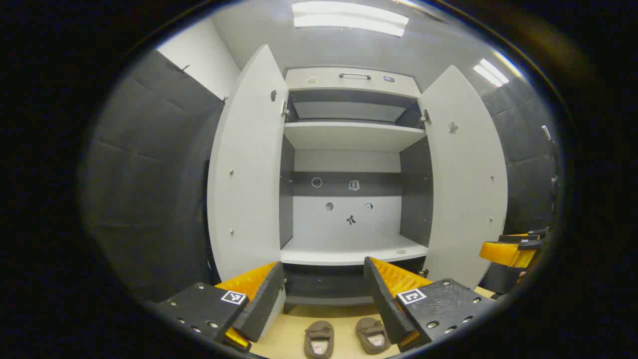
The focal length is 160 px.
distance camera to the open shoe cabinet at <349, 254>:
0.42 m
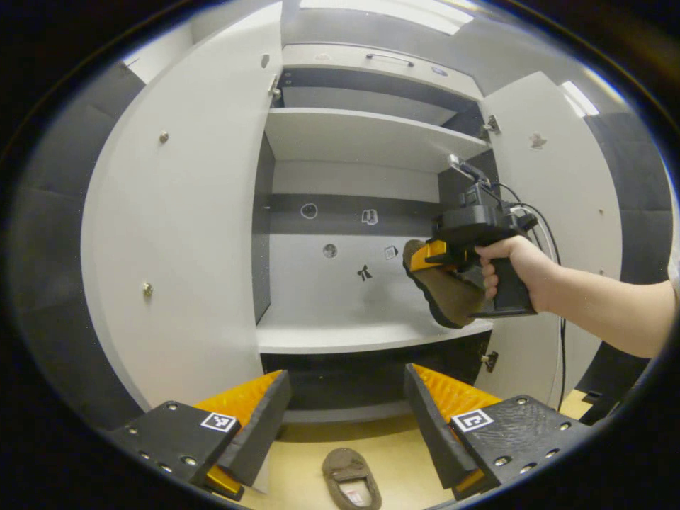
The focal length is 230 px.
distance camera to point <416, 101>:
0.41 m
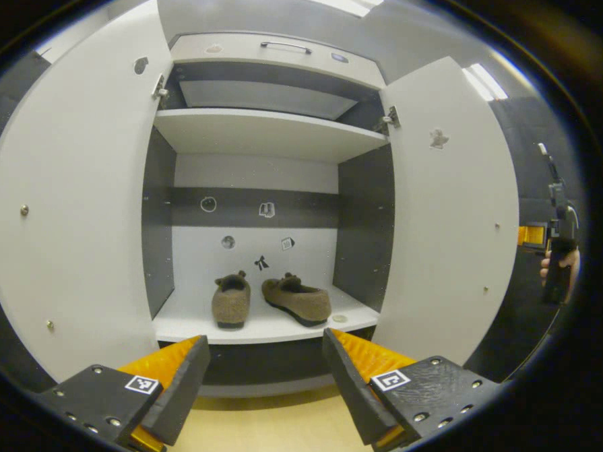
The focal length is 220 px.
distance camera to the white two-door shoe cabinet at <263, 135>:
0.43 m
